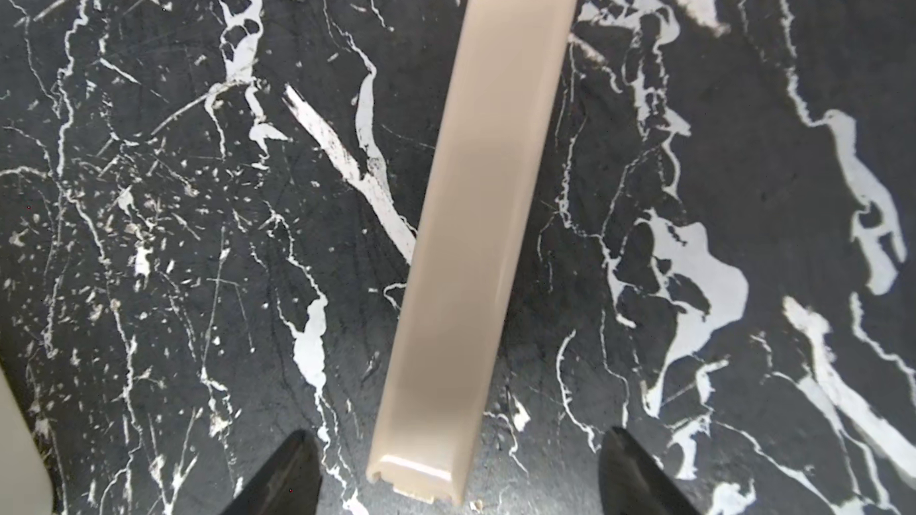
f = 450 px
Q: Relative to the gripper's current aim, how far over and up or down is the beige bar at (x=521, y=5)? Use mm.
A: right 13; up 78
